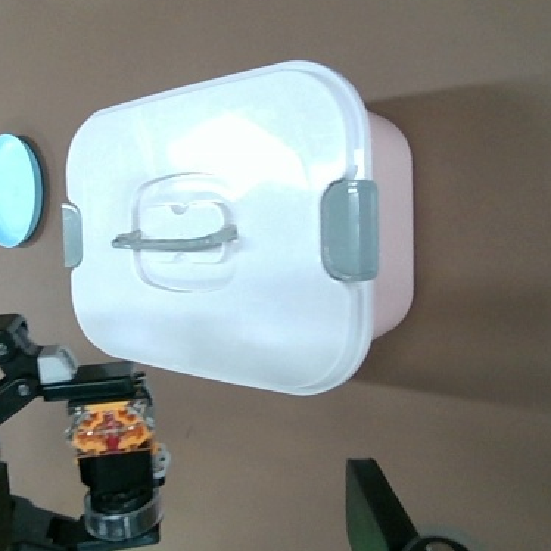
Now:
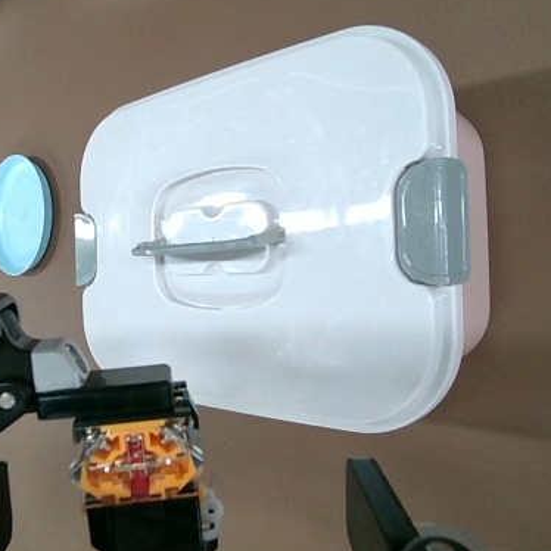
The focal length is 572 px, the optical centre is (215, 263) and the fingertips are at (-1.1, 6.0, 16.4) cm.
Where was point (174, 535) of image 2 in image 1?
[135, 475]
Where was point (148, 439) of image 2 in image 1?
[117, 413]
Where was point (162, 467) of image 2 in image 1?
[126, 431]
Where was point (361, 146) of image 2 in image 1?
[296, 165]
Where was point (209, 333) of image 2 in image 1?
[177, 312]
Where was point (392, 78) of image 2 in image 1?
[319, 110]
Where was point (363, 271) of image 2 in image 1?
[297, 267]
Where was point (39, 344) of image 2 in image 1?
[42, 350]
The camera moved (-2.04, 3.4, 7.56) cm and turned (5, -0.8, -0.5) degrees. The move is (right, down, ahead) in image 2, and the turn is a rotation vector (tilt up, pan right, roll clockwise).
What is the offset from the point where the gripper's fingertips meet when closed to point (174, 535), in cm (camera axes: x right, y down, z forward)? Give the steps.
Match in image 1: (135, 475)
Lens distortion: small
With the camera's turn undone = (135, 475) rotated by (-5, 0.8, 0.5) degrees = (138, 533)
Parallax in x = 138 − 174 = -36 px
Pixels from centre = 138 − 215 = -77 px
Depth = (focal length × move right − pixels from centre × move ahead) / parallax = (572 × (-2.04) − (-77) × 7.56) / (-36) = (-1166.88 − (-582.12)) / (-36) = -584.76 / (-36) = 16.2 cm
Right of the camera = (x − centre x) × depth / focal length = (174 − 215) × 16.2 / 572 = -1.2 cm
Down from the camera = (y − centre y) × depth / focal length = (535 − 263) × 16.2 / 572 = 7.7 cm
Offset = (right, down, depth) − fingertips = (-1.2, 7.7, 16.2) − (-1.1, 6.0, 16.4) = (-0.1, 1.7, -0.2) cm
Between the fingers? no
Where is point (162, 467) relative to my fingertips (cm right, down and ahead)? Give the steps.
Match in image 1: (126, 431)
Lens distortion: small
With the camera's turn undone = (126, 431) rotated by (-5, 0.8, 0.5) degrees = (130, 486)
Parallax in x = 130 − 162 = -32 px
Pixels from centre = 130 − 215 = -85 px
Depth = (focal length × move right − pixels from centre × move ahead) / parallax = (572 × (-2.04) − (-85) × 7.56) / (-32) = (-1166.88 − (-642.6)) / (-32) = -524.28 / (-32) = 16.4 cm
Right of the camera = (x − centre x) × depth / focal length = (162 − 215) × 16.4 / 572 = -1.5 cm
Down from the camera = (y − centre y) × depth / focal length = (467 − 263) × 16.4 / 572 = 5.8 cm
Offset = (right, down, depth) − fingertips = (-1.5, 5.8, 16.4) − (-1.1, 6.0, 16.4) = (-0.4, -0.2, 0.0) cm
Between the fingers? yes
